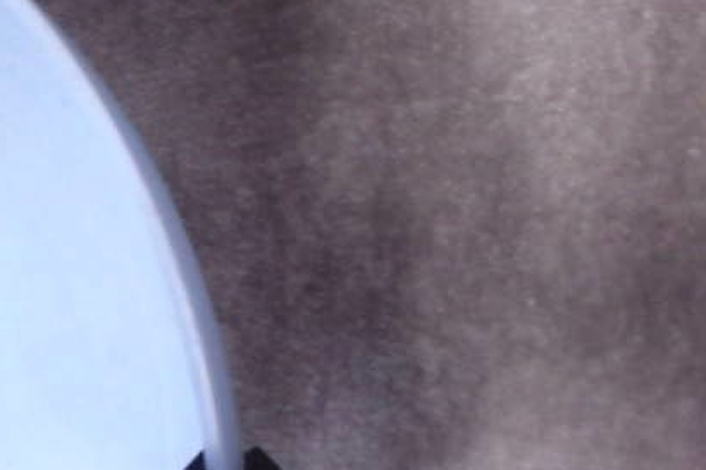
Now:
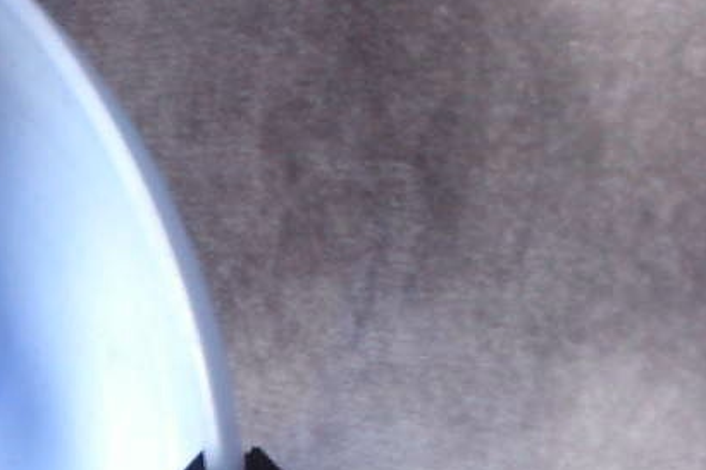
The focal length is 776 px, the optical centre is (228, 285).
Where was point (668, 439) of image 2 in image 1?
out of view
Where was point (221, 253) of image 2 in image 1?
hidden
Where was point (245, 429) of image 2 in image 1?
out of view
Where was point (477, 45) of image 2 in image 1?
[272, 221]
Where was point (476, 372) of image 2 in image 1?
out of view
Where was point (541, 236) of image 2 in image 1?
[337, 390]
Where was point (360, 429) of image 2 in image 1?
out of view
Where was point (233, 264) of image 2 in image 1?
hidden
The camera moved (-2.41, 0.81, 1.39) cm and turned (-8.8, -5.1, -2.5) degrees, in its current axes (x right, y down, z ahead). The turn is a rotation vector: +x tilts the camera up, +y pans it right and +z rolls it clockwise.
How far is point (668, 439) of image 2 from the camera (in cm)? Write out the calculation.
Match in image 1: out of view, so can't triangulate
Depth by eye ≈ 14.7 cm
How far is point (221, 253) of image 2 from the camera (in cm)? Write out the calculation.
Match in image 1: hidden, so can't triangulate
Depth by eye ≈ 20.6 cm
